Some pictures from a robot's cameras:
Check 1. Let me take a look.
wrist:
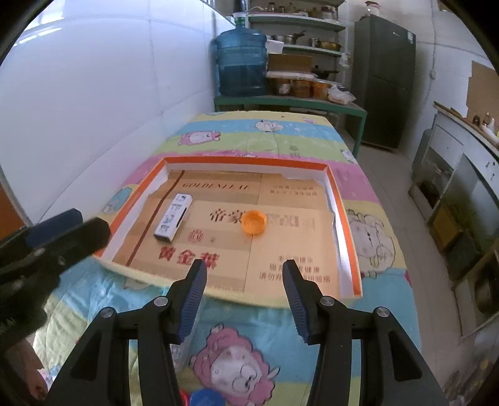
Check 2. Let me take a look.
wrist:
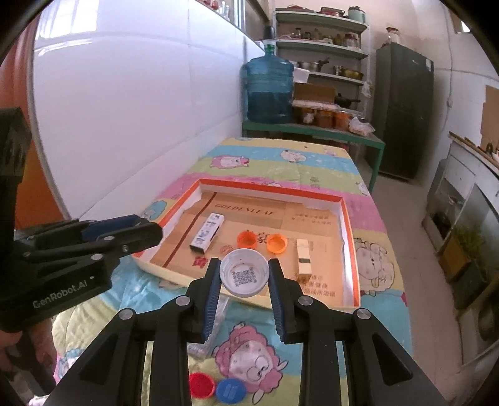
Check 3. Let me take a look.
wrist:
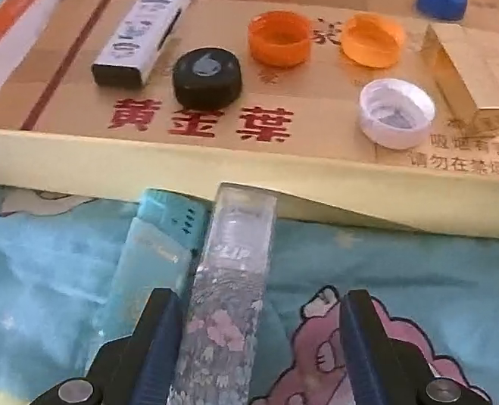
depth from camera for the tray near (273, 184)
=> 0.143 metres.
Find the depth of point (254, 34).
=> 0.204 metres.
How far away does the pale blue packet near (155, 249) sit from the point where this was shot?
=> 0.141 metres.
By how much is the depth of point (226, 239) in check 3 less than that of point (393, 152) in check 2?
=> 1.358 metres.
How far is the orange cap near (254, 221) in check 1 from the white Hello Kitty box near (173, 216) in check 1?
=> 0.108 metres.
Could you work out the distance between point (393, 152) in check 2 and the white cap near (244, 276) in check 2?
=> 2.176 metres.
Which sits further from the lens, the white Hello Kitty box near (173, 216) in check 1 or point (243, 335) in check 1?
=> The white Hello Kitty box near (173, 216) in check 1.
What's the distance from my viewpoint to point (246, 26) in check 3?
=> 0.225 metres.
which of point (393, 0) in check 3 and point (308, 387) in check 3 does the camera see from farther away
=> Point (393, 0) in check 3.
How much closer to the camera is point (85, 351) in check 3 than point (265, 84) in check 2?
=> 0.728 metres.
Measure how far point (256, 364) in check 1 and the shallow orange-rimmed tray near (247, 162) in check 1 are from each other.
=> 0.289 metres.
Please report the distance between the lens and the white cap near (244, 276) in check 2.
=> 0.115 metres.
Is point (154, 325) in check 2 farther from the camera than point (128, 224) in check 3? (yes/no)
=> No.
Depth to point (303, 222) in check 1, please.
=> 0.243 metres.
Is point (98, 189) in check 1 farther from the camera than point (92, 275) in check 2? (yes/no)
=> Yes.
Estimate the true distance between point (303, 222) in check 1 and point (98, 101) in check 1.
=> 0.419 metres.
